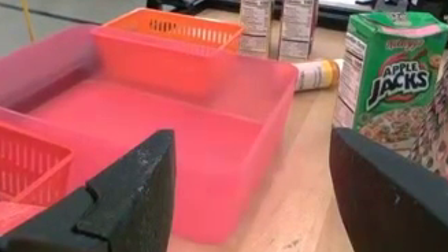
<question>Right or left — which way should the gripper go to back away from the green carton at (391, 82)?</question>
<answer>Left</answer>
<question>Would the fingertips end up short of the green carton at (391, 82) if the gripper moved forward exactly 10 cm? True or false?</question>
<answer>True</answer>
